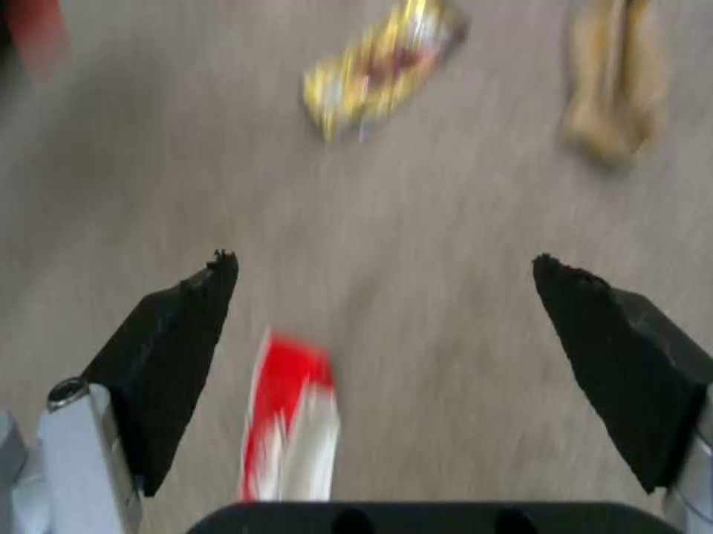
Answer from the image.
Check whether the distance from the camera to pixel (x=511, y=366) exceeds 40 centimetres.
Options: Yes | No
No
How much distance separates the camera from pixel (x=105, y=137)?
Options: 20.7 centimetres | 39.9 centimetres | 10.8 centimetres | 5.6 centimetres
39.9 centimetres
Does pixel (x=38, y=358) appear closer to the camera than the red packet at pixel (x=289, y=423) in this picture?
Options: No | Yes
No
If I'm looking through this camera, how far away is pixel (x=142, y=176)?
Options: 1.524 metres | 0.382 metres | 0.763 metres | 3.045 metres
0.382 metres
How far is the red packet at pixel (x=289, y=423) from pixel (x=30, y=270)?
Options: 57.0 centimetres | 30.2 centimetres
30.2 centimetres
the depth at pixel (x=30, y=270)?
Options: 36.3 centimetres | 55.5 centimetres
36.3 centimetres
